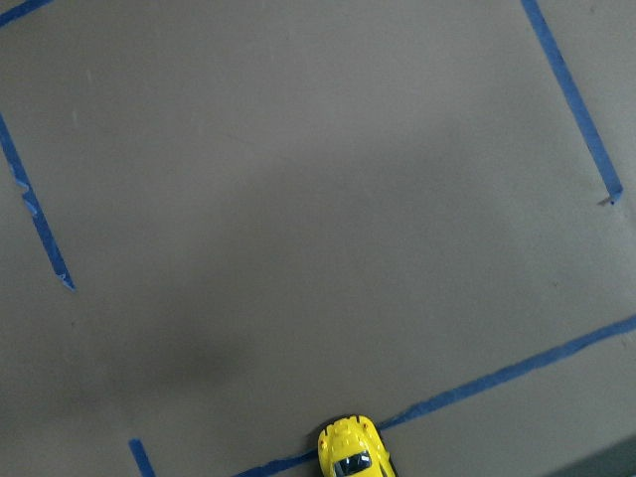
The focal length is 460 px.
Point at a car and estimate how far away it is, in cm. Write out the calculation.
Position in the image: (352, 449)
Endpoints: (318, 446), (384, 446)
Size in the image = 384 − 318 = 66 px
Actual size ≈ 4.5 cm
Distance = focal length × actual size / size in the image = 460 × 4.5 / 66 = 31.4 cm
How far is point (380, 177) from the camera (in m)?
0.333
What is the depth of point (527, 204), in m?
0.326
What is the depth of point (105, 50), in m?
0.346
